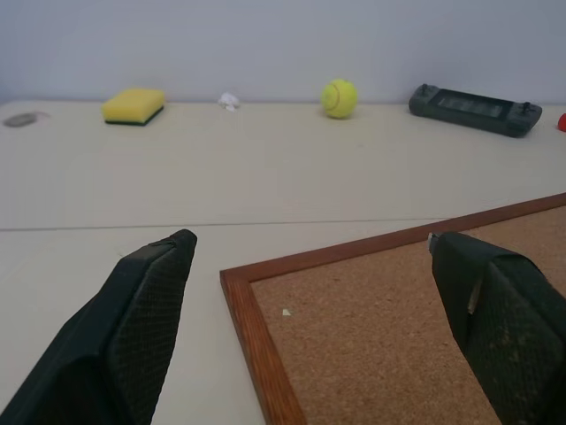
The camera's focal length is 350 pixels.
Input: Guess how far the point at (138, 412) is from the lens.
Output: 6.6 centimeters
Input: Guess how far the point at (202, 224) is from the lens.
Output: 33.4 centimeters
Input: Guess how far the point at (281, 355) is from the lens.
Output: 21.1 centimeters
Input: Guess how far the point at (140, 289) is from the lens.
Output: 6.8 centimeters
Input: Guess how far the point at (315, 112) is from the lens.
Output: 62.9 centimeters
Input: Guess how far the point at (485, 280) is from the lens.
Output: 7.3 centimeters
